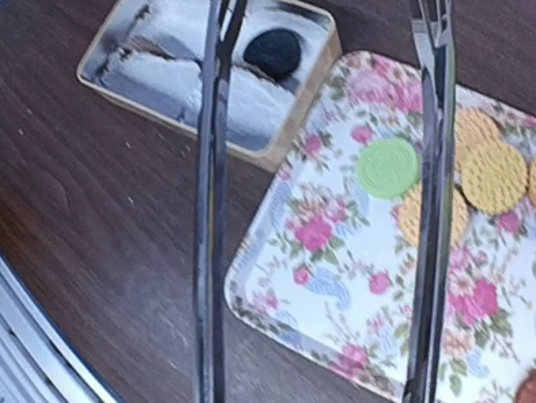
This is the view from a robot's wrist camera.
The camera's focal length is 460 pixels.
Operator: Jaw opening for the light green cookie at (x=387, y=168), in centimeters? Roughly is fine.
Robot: 4 centimeters
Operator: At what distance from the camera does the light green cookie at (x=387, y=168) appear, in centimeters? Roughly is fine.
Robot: 31 centimeters
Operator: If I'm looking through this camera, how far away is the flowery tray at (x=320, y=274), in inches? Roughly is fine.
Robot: 12 inches
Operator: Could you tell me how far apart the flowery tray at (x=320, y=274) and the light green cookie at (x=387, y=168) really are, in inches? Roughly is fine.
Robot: 3 inches
